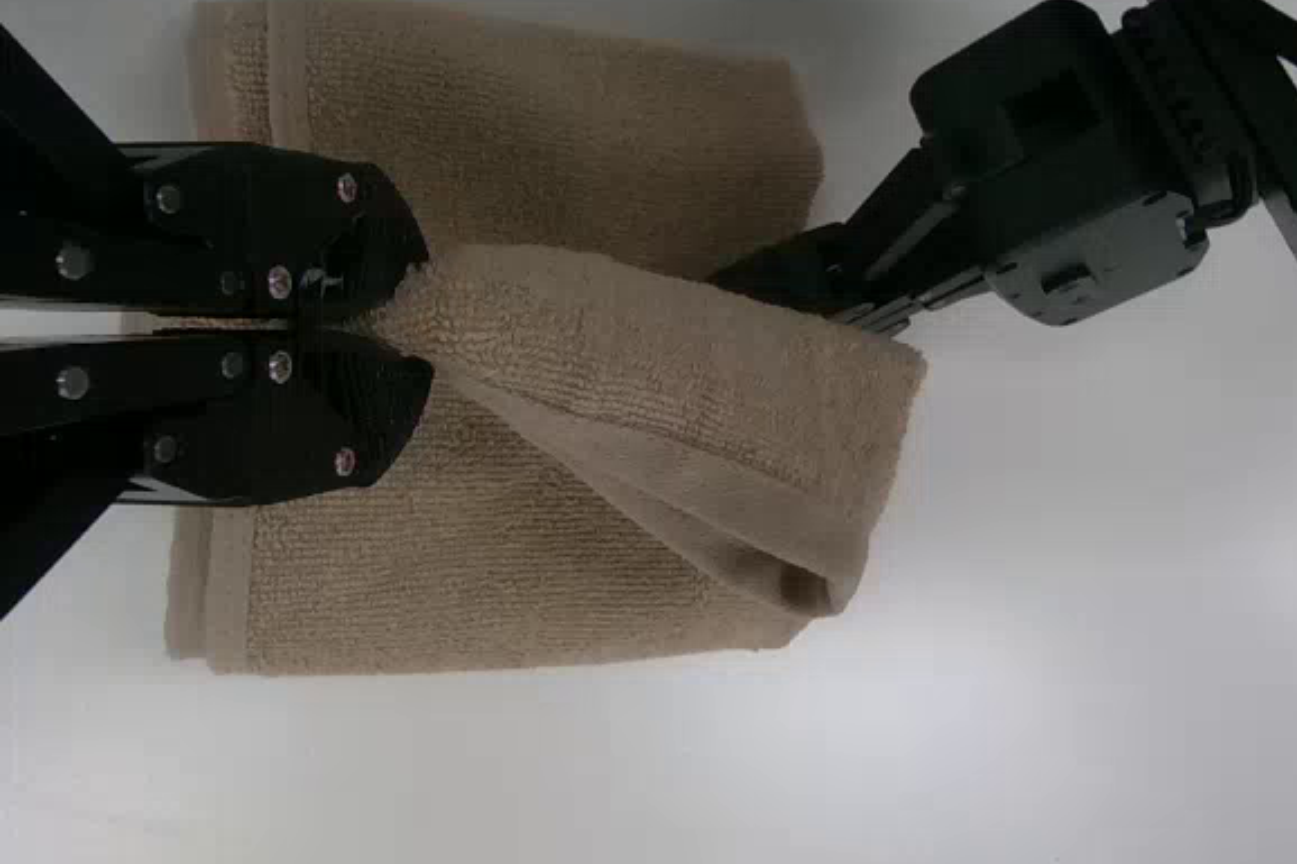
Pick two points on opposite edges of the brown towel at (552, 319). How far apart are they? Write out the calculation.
Actual span ≈ 21.3 cm
Opposite edges: (538, 664), (565, 30)
Span in pixels = √((565 - 538)² + (664 - 30)²) = 635 px
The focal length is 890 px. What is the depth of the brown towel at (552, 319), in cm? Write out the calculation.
Depth = focal length × actual span / span in pixels = 890 × 21.3 / 635 = 29.9 cm
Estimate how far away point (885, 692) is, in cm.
38.0
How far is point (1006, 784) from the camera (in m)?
0.415
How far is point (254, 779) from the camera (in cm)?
29.6
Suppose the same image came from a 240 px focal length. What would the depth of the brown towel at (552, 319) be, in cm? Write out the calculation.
Depth = focal length × actual span / span in pixels = 240 × 21.3 / 635 = 8.1 cm
